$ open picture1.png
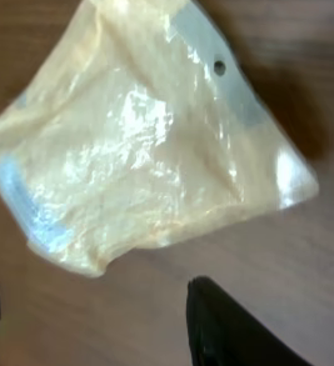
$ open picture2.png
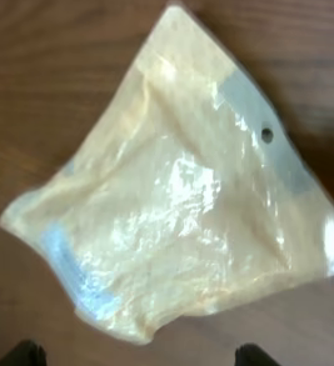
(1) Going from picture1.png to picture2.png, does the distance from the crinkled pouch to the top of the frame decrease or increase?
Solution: Increase
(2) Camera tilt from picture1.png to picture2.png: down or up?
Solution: Up
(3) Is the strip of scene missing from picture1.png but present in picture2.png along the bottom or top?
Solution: Top
